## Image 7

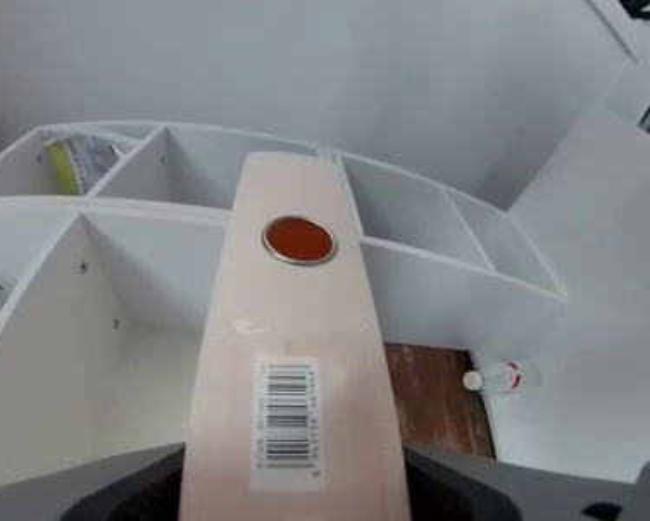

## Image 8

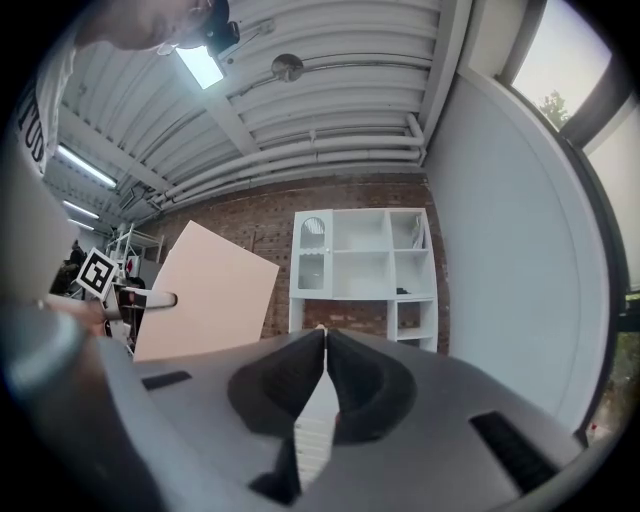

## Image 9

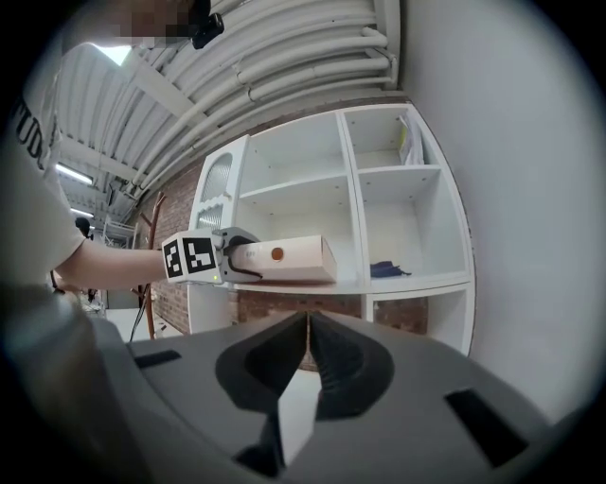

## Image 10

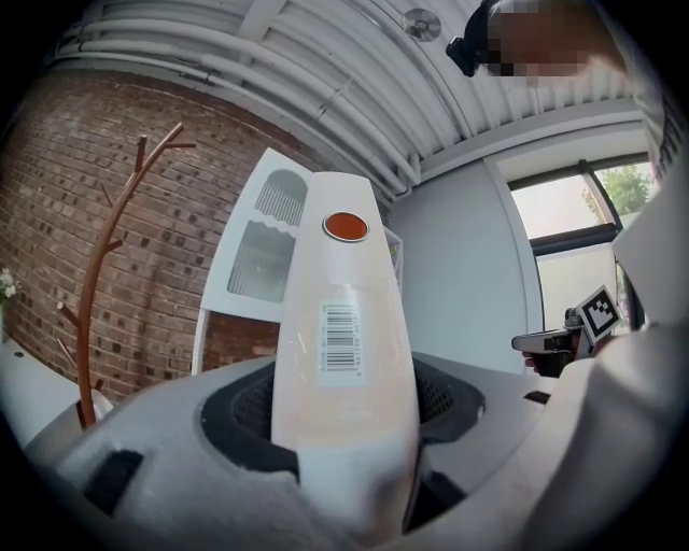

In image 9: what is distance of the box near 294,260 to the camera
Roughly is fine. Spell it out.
Two hundred sixty-one millimetres.

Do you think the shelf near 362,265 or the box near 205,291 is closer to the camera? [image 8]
The box.

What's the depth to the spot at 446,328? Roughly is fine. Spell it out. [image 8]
One thousand twenty-five millimetres.

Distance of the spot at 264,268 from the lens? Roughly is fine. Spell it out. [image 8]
Three hundred thirty-five millimetres.

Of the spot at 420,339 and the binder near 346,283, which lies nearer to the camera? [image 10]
The binder near 346,283.

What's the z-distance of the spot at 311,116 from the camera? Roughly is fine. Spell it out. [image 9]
Four hundred sixty-four millimetres.

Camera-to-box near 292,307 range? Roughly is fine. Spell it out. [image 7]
One hundred three millimetres.

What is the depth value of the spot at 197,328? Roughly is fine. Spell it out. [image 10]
Three hundred forty-nine millimetres.

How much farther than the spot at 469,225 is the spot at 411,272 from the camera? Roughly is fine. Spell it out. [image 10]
Three hundred fourteen millimetres.

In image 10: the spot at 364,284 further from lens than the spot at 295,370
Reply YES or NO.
YES.

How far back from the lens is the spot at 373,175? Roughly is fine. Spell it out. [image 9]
Three hundred sixty-eight millimetres.

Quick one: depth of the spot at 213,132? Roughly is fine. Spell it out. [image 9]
One thousand ten millimetres.

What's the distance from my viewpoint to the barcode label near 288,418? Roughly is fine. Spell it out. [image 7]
Seventy-nine millimetres.

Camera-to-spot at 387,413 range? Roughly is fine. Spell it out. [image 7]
Eighty-eight millimetres.

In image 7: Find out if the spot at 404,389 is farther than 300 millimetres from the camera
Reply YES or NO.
YES.

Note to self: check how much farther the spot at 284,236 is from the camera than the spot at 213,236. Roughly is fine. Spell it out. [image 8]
One thousand two hundred ten millimetres.

